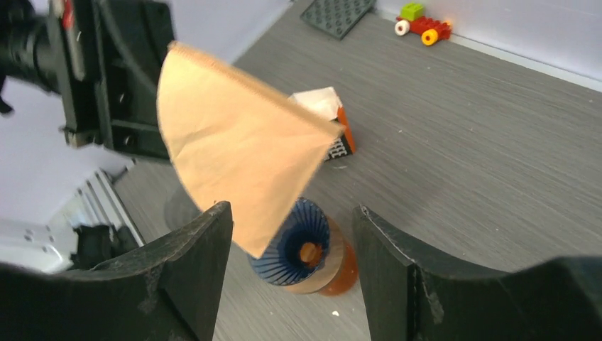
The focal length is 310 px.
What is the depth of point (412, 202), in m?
0.486
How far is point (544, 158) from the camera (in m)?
0.445
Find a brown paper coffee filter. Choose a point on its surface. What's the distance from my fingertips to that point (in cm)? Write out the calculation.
Where the fingertips would meet: pixel (291, 211), depth: about 14.9 cm
Brown paper coffee filter: pixel (247, 141), depth: about 19.2 cm
Ahead = object depth - fingertip depth = 19.2 - 14.9 = 4.3 cm
Right of the fingertips: about -2.8 cm
Down from the fingertips: about -3.8 cm
Straight-line distance = sqrt(ahead^2 + right^2 + down^2) = sqrt(4.3^2 + (-2.8)^2 + (-3.8)^2) = 6.4 cm
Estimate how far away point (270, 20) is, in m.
0.815
